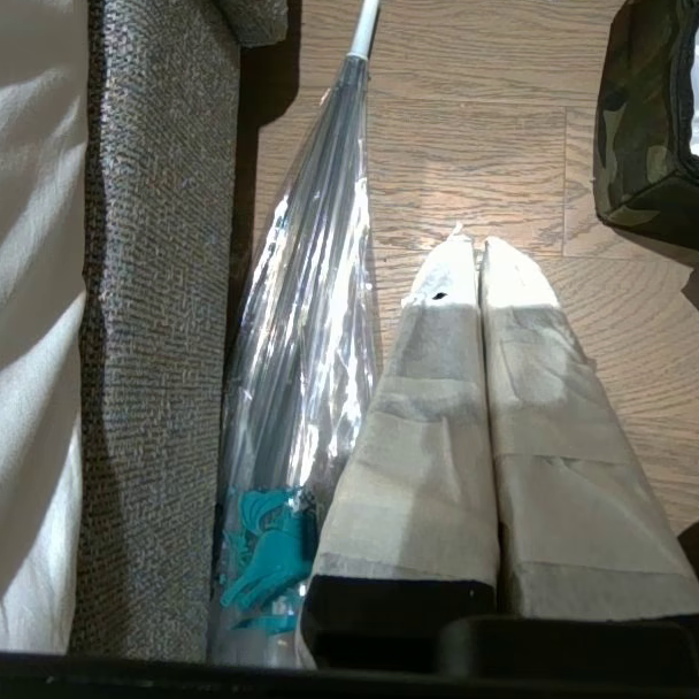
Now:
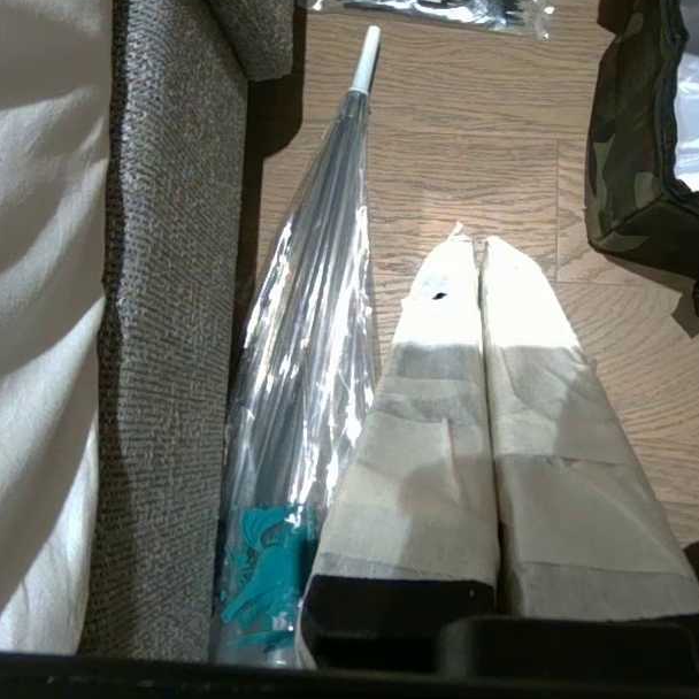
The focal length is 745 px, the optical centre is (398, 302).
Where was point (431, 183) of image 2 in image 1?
[434, 153]
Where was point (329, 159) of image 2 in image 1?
[327, 128]
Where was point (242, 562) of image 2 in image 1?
[240, 546]
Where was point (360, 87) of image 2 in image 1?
[359, 52]
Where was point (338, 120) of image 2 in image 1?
[336, 87]
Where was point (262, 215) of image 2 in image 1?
[258, 187]
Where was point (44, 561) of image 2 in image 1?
[23, 579]
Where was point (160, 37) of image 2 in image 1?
[141, 7]
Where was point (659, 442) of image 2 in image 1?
[666, 421]
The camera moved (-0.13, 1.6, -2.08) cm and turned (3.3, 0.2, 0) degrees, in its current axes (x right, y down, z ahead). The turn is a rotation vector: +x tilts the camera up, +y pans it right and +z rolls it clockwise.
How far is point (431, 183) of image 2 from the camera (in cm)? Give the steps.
In image 1: (434, 153)
Lens distortion: small
Without the rotation = (434, 153) rotated by (-3.3, -0.2, 0) degrees = (431, 197)
Shift in y = 197 − 183 = 14 px
Pixels from centre = 197 − 302 = -105 px
Depth = (focal length × move down − pixels from centre × move ahead) ÷ shift = (745 × 1.6 − (-105) × (-2.08)) ÷ 14 = (1192 − 218.4) ÷ 14 = 973.6 ÷ 14 = 69.5 cm
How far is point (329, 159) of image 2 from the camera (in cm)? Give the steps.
In image 1: (327, 128)
Lens distortion: small
Without the rotation = (327, 128) rotated by (-3.3, -0.2, 0) degrees = (325, 173)
Shift in y = 173 − 159 = 14 px
Pixels from centre = 173 − 302 = -129 px
Depth = (focal length × move down − pixels from centre × move ahead) ÷ shift = (745 × 1.6 − (-129) × (-2.08)) ÷ 14 = (1192 − 268.32) ÷ 14 = 923.68 ÷ 14 = 66.0 cm
